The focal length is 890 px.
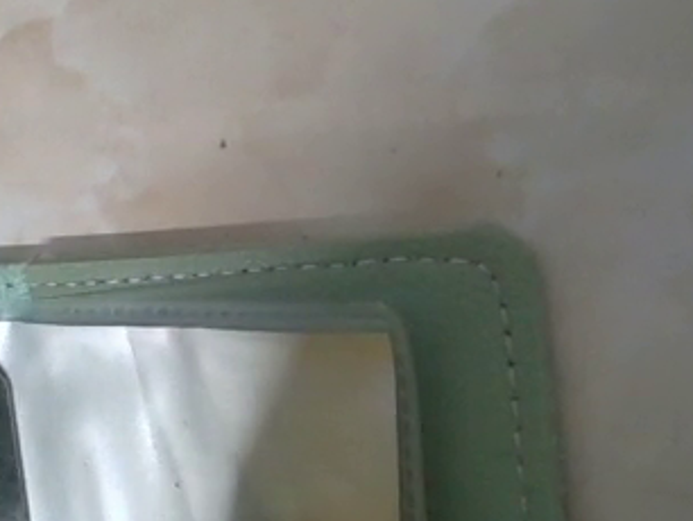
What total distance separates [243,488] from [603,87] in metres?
0.055

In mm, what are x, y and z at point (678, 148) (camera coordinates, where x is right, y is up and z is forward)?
(27, 9, 77)

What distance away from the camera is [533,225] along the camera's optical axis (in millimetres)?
82

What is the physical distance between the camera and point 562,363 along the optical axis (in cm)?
8.4

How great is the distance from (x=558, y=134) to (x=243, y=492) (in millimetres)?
50

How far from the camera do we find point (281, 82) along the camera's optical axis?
0.289ft

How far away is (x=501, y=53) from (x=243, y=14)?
2.6cm

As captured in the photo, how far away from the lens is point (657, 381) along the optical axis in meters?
0.082

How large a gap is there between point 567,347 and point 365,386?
0.064ft

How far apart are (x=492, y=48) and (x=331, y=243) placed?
0.024m

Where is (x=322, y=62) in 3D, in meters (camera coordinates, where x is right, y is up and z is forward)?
(-0.002, 0.019, 0.086)

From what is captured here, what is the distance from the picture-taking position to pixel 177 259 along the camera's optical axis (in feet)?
0.317

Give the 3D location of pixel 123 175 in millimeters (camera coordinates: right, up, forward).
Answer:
(-25, 10, 97)

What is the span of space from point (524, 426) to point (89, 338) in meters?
0.050

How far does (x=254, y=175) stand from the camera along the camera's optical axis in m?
0.091

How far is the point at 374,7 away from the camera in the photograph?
8.3cm

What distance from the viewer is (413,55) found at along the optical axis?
0.083 metres

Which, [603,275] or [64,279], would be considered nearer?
[603,275]

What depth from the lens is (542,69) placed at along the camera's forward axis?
7.9 cm
